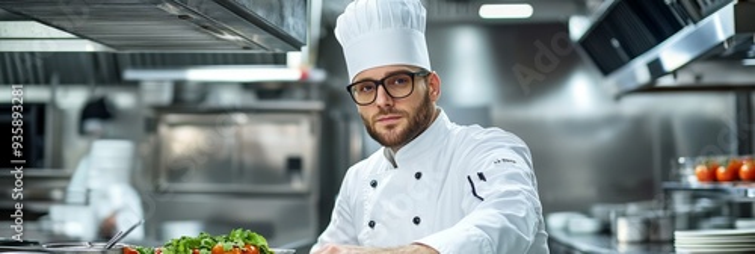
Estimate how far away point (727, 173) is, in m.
4.672
